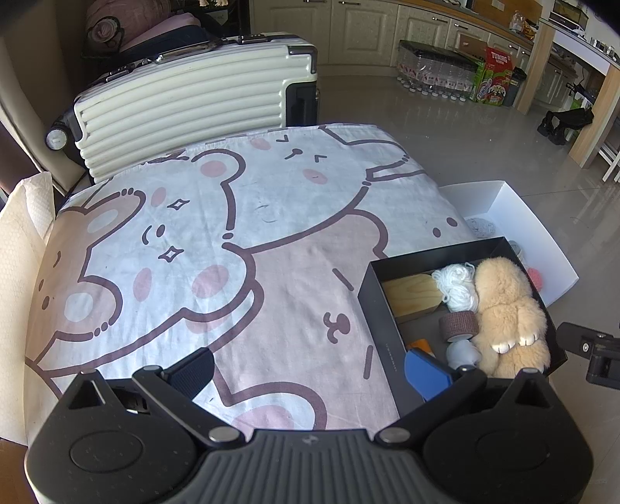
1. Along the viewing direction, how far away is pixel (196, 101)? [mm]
Maybe 416 mm.
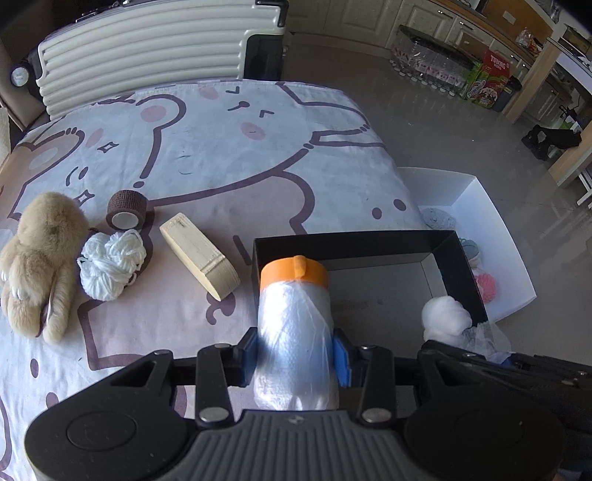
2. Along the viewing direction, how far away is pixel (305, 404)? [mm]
Maybe 116 mm.
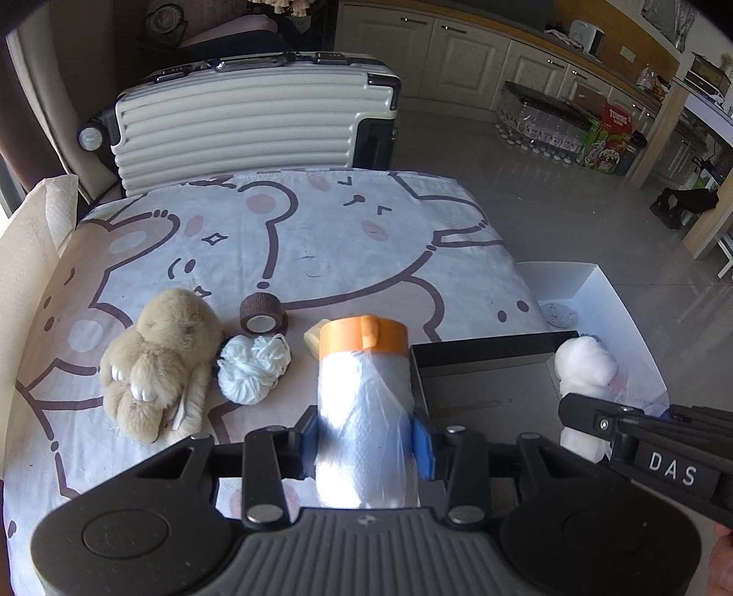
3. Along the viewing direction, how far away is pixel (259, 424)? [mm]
Maybe 302 mm.
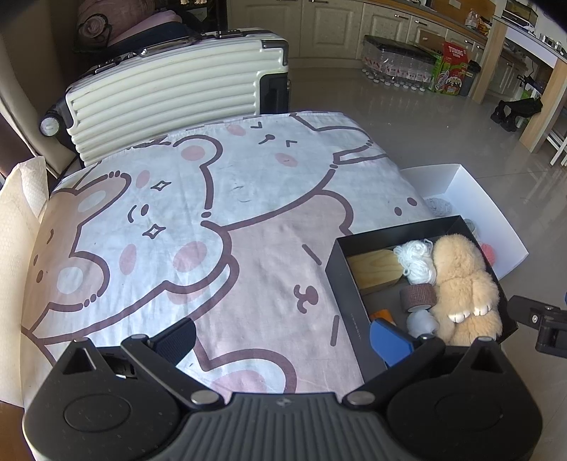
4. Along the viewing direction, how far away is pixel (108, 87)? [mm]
Maybe 337 mm.
